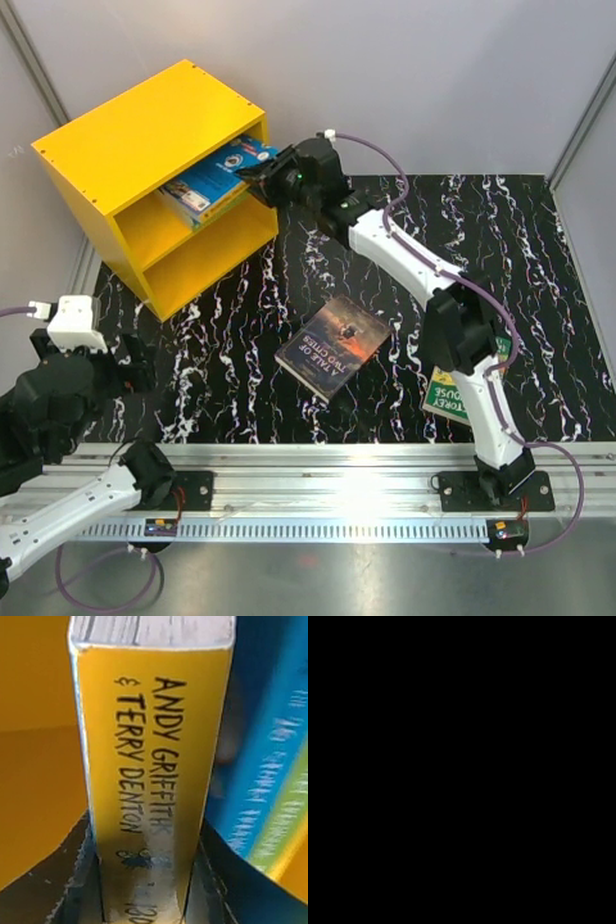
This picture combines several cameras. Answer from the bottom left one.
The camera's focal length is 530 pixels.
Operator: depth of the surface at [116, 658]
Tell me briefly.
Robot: Seen from the camera, the surface at [116, 658] lies at a depth of 7.0 cm.
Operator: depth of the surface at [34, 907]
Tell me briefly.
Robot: Seen from the camera, the surface at [34, 907] lies at a depth of 8.1 cm.
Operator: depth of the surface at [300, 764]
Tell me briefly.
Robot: Seen from the camera, the surface at [300, 764] lies at a depth of 18.7 cm.
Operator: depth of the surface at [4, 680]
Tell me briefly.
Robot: Seen from the camera, the surface at [4, 680] lies at a depth of 41.9 cm.
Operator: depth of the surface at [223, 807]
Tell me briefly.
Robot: Seen from the camera, the surface at [223, 807] lies at a depth of 19.9 cm.
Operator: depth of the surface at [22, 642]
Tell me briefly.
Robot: Seen from the camera, the surface at [22, 642] lies at a depth of 39.7 cm.
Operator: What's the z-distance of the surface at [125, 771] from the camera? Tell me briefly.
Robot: Measured from the camera, the surface at [125, 771] is 8.9 cm away.
